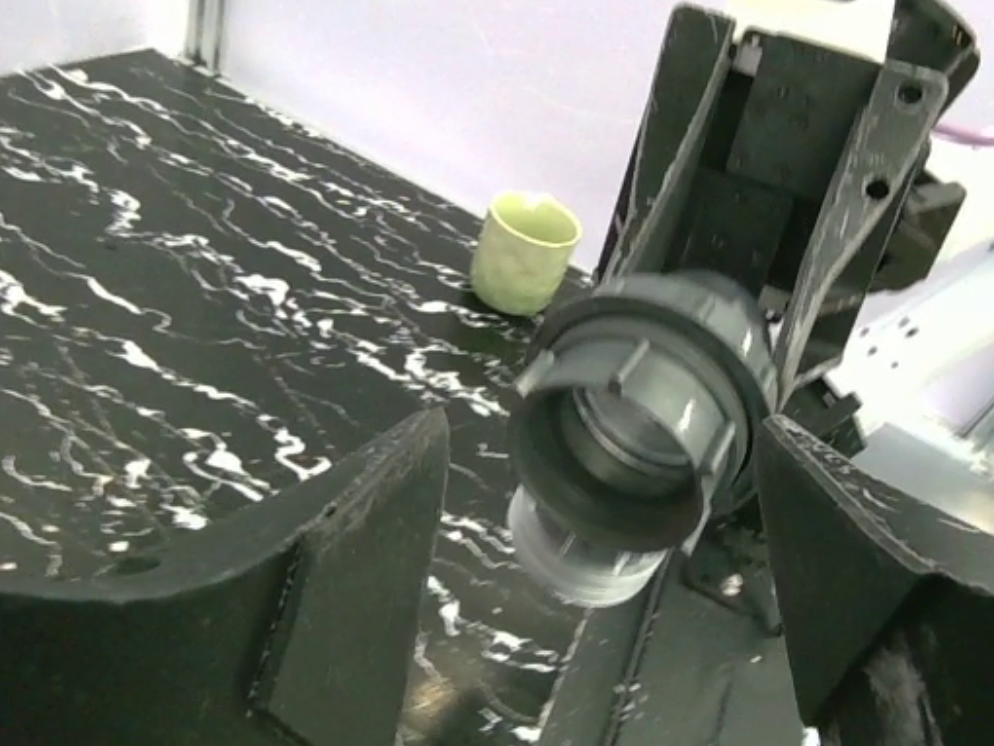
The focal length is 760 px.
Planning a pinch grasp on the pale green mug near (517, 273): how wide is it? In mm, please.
83 mm
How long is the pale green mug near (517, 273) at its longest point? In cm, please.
12.0 cm
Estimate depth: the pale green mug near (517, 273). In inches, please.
27.0 in
